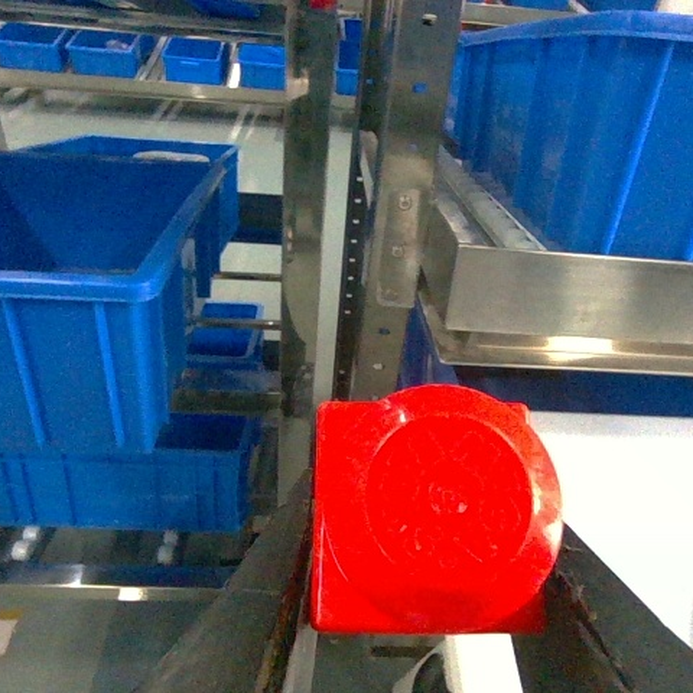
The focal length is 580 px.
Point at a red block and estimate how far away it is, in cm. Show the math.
Position in the image: (438, 497)
Opposite edges: (436, 386), (436, 633)
Apparent size = 633 - 386 = 247 px
Real size ≈ 3.0 cm
Distance from the camera = focal length · real size / apparent size = 580 · 3.0 / 247 = 7.0 cm
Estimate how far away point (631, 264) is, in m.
0.429
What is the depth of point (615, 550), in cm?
43.7
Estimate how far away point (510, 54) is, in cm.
60.1
